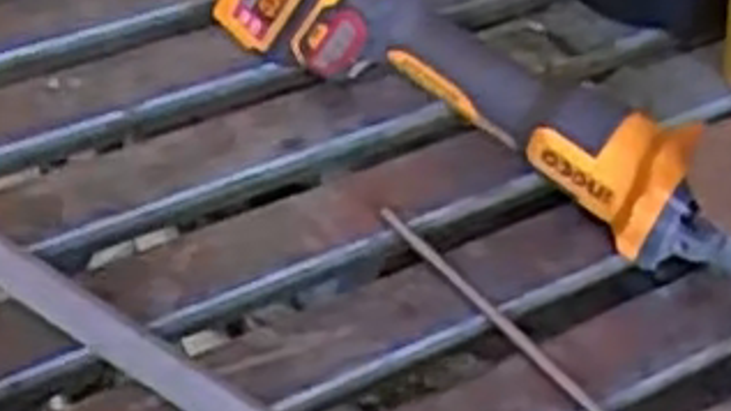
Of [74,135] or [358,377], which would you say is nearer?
[358,377]

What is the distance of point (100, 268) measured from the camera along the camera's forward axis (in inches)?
30.47

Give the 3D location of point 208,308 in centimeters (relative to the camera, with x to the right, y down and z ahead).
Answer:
(-8.1, 5.3, 76.2)

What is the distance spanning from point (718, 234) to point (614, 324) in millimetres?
76

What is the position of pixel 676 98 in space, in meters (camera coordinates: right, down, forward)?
(0.192, -0.066, 0.886)

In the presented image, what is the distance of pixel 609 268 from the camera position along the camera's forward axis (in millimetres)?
795

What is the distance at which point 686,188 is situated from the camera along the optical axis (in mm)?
736

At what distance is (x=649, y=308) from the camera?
783mm

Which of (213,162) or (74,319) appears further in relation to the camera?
(213,162)

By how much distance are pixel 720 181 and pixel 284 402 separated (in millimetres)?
246

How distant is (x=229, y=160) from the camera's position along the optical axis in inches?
32.63

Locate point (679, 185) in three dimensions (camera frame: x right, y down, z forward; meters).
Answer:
(0.160, -0.010, 0.736)

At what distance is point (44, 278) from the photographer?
761 millimetres

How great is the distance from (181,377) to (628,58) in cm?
36.8

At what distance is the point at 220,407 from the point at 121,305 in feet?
0.290

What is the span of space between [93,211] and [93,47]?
12.9 centimetres

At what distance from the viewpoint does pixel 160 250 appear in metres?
0.778

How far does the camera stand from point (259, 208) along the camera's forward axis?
2.652 ft

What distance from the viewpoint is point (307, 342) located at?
74.2 centimetres

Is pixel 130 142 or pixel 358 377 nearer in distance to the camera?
pixel 358 377

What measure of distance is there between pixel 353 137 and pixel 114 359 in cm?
20.5
